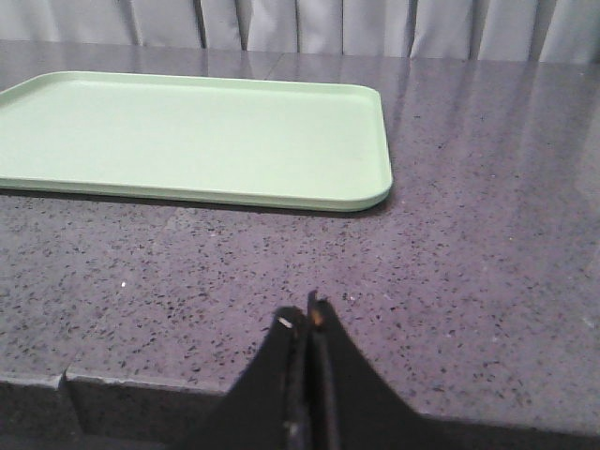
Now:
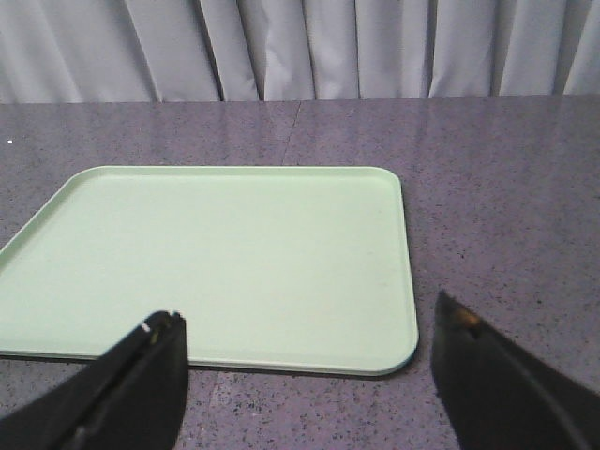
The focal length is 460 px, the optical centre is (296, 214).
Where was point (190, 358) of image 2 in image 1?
[148, 191]
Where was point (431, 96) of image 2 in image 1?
[413, 55]
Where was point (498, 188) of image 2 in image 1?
[476, 110]
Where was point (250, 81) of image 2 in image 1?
[234, 29]
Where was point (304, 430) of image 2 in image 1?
[266, 247]
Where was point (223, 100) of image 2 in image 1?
[205, 47]
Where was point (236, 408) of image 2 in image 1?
[194, 231]
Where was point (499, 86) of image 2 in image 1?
[478, 51]
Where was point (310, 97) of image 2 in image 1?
[293, 50]
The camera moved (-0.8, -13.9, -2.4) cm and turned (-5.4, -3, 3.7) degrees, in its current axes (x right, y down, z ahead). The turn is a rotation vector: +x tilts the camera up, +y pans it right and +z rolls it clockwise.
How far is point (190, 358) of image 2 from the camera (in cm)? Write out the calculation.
In image 1: (148, 191)
Lens distortion: small
Without the rotation = (148, 191) rotated by (5.4, 3, -3.7) degrees = (171, 157)
Disparity in y = 157 − 358 = -201 px
Pixels from centre = 157 − 214 = -57 px
Depth = (focal length × move down − pixels from centre × move ahead) ÷ disparity = (460 × (-13.9) − (-57) × (-2.4)) ÷ (-201) = (-6394 − 136.8) ÷ (-201) = -6530.8 ÷ (-201) = 32.5 cm
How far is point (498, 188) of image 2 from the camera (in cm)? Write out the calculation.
In image 1: (476, 110)
Lens distortion: small
Without the rotation = (476, 110) rotated by (5.4, 3, -3.7) degrees = (501, 47)
Disparity in y = 47 − 188 = -141 px
Pixels from centre = 47 − 214 = -167 px
Depth = (focal length × move down − pixels from centre × move ahead) ÷ disparity = (460 × (-13.9) − (-167) × (-2.4)) ÷ (-141) = (-6394 − 400.8) ÷ (-141) = -6794.8 ÷ (-141) = 48.2 cm
